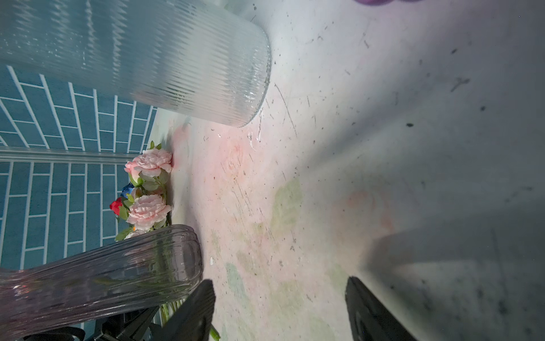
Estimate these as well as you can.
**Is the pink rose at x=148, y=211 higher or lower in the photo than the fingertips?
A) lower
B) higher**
B)

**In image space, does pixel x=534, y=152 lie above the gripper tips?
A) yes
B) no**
A)

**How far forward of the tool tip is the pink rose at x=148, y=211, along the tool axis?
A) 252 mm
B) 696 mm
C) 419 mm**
A)

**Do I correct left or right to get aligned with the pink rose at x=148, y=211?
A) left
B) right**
A)

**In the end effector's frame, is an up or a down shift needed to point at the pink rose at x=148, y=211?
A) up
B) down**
B)

